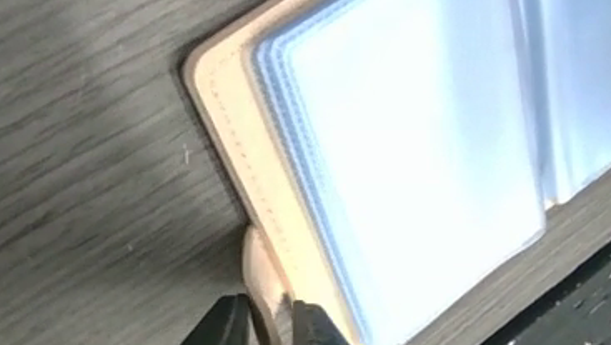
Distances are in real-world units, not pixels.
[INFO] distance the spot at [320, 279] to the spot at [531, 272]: 9.7 centimetres
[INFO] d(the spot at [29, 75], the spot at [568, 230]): 18.0 centimetres
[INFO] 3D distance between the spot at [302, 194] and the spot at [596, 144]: 10.2 centimetres
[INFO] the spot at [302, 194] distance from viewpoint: 15.2 centimetres
